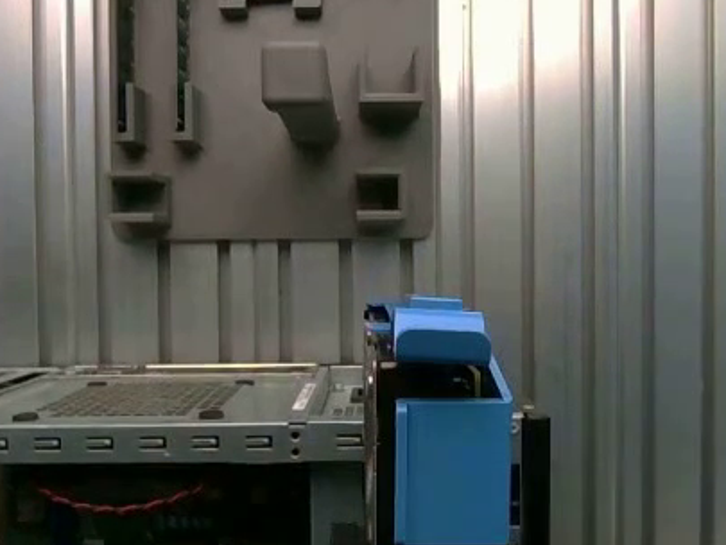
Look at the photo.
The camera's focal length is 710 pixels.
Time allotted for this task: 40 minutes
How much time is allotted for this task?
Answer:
40 minutes
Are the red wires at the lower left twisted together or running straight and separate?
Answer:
Twisted together
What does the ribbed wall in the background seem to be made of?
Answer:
Corrugated metal
Depth of the grey fixture plate located at <269, 77> from the viewer? Answer in millimeters. A rough figure will do. Don't use digits.
Answer:
Three hundred nineteen millimetres.
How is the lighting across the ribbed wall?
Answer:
It is uneven, with a bright glare near the top right and dimmer areas elsewhere.
Which is nearer in depth, the surface at <314, 529> or the surface at <214, 167>?
Answer:
The surface at <314, 529>.
